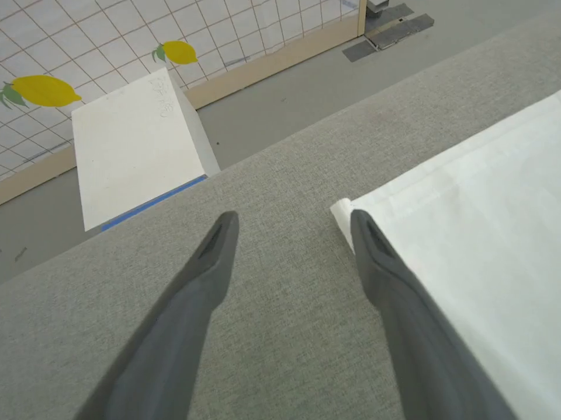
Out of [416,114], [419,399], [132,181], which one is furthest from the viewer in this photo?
[132,181]

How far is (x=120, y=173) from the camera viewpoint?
512 millimetres

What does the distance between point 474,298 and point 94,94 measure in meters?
0.706

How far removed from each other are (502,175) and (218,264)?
17.3 cm

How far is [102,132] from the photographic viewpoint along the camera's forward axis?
55.5 cm

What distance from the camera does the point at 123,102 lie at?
0.574 m

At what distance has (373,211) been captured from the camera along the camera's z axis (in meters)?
0.171

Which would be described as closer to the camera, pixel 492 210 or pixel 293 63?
pixel 492 210

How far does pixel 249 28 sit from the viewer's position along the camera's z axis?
0.589m

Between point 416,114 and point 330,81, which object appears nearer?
point 416,114

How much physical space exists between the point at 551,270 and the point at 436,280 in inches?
2.31

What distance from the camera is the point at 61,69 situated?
50.8cm

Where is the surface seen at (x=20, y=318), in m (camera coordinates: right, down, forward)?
(-0.186, 0.078, 0.202)

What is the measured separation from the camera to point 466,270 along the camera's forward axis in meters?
0.149

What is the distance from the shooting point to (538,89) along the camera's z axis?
189 millimetres

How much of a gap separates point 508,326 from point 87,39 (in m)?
0.673

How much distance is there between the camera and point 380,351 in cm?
14.4

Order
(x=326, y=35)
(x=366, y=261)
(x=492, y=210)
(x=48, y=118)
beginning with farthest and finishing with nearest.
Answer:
(x=326, y=35) → (x=48, y=118) → (x=492, y=210) → (x=366, y=261)

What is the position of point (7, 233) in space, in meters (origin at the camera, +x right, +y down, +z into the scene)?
(-0.687, 0.060, 0.705)

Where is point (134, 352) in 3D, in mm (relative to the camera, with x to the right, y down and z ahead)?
(-31, 31, 62)

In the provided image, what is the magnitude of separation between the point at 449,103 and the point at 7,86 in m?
0.697

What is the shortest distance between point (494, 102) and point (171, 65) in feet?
1.956
